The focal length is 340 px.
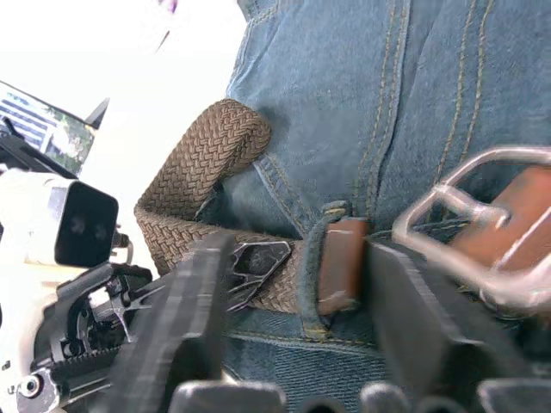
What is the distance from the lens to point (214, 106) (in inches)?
7.19

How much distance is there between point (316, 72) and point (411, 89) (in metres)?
0.072

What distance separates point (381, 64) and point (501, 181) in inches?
3.41

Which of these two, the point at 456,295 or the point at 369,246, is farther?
the point at 369,246

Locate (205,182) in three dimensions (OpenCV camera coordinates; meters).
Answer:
(-0.038, -0.014, 0.184)

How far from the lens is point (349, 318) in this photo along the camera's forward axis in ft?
0.354

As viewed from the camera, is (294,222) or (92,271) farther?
(294,222)

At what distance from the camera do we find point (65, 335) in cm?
12.2

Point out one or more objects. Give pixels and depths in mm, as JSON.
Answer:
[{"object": "silvery rectangular buckle", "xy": [469, 223], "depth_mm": 88}, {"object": "woven brown braided belt", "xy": [202, 168], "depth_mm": 182}]

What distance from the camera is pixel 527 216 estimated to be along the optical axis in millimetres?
78

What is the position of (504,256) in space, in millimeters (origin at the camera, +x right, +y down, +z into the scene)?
(52, 11, 76)

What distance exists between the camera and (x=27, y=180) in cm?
15.1

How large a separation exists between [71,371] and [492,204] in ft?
0.456

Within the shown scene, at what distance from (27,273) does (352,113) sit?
16.2cm

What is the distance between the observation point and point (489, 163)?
10.2cm

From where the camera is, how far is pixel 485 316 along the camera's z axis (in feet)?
0.209

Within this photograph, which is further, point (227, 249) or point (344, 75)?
point (344, 75)

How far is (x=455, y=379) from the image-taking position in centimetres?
6.1
